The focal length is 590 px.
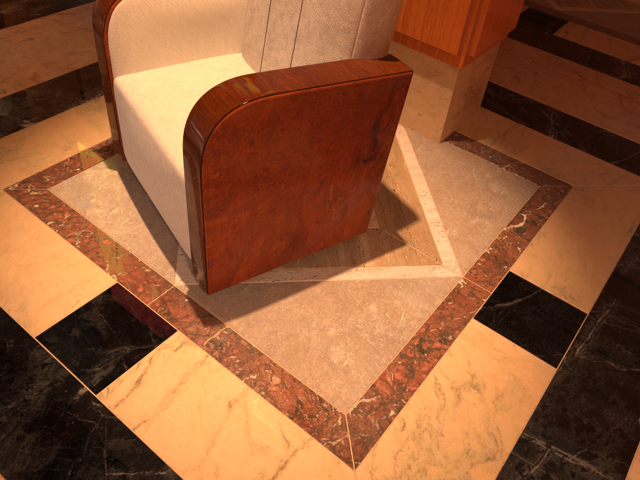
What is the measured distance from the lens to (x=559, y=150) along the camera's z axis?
7.36ft

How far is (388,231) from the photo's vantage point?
1.84 m

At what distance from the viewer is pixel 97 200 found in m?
1.82

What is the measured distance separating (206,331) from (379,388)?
1.49ft

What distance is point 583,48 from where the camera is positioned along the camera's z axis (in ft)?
9.64

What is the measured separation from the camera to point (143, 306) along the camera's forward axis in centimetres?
155

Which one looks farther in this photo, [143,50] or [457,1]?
[457,1]

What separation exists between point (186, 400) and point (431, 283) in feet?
2.45

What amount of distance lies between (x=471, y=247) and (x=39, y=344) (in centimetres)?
123

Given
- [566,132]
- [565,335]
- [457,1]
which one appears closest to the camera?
[565,335]

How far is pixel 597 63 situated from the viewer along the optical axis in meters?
2.82

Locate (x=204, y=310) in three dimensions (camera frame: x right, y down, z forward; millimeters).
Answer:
(-303, 185, 1554)

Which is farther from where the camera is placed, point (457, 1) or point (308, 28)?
point (457, 1)

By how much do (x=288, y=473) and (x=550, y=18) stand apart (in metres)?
2.90

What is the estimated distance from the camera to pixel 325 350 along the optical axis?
1497mm

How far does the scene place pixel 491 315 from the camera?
64.0 inches

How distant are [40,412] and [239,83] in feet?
2.76

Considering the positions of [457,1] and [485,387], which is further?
[457,1]

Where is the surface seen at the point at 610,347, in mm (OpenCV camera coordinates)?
(780, 289, 1583)

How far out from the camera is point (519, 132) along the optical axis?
231 cm

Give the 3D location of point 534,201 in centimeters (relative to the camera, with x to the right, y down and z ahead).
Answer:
(73, -13, 200)

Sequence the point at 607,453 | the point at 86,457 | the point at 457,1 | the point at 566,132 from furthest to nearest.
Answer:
the point at 566,132
the point at 457,1
the point at 607,453
the point at 86,457

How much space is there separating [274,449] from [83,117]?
4.72 ft
